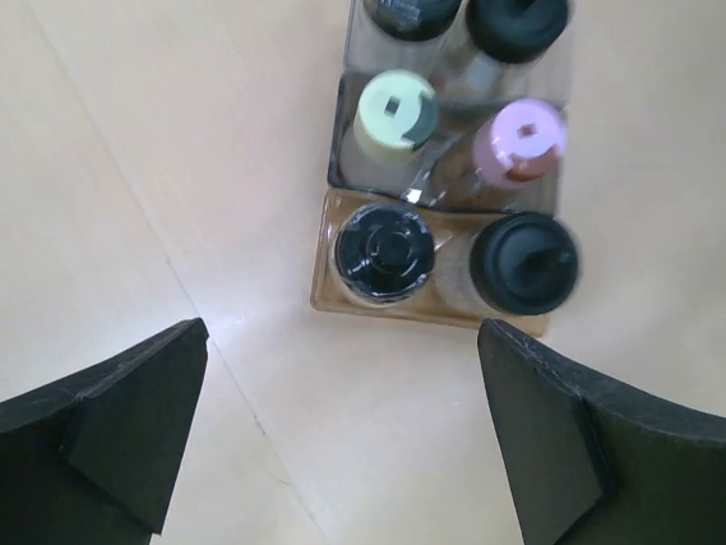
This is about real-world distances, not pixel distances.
the point at (285, 448) → the point at (174, 355) length	11 inches
the point at (444, 95) z distance from camera	15 inches
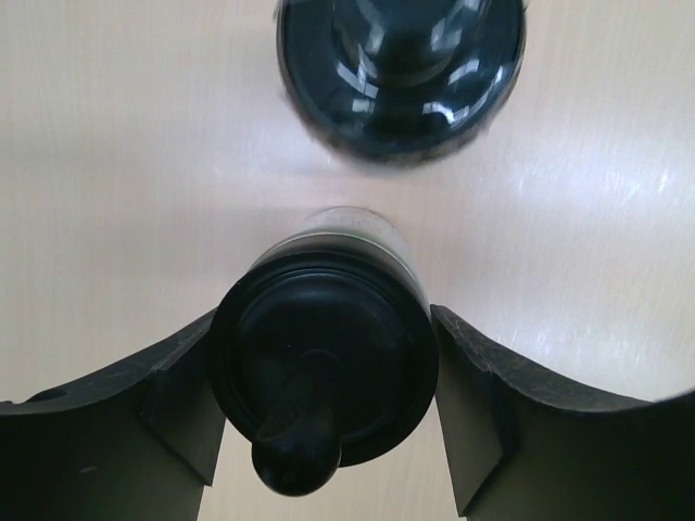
the point at (123, 392) → the point at (22, 258) length	8 inches
the point at (123, 392) z distance from camera	3 inches
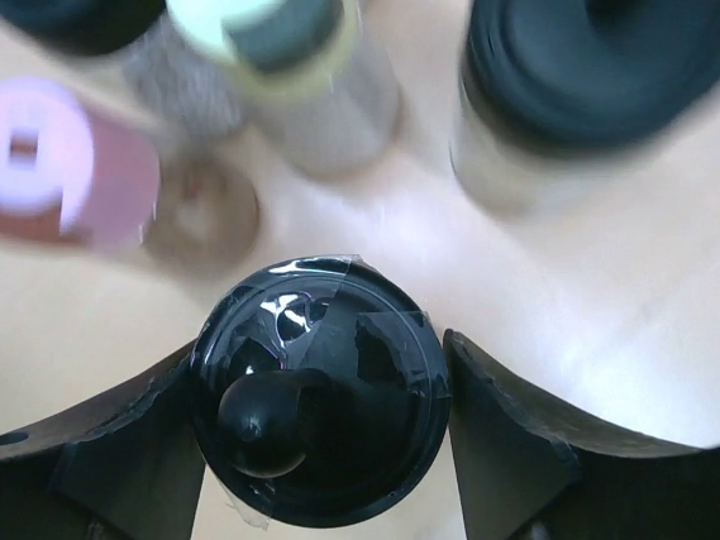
the point at (139, 495) → the point at (319, 321) length	2 inches
the point at (319, 321) z distance from camera	4 inches
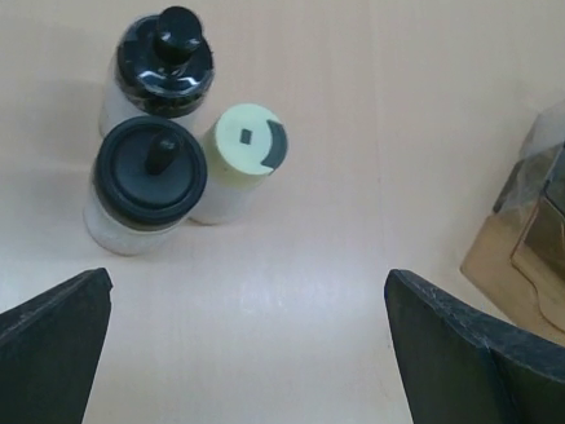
the point at (288, 136) → the point at (109, 12) length	7 inches
the point at (394, 62) z distance from camera	20 inches
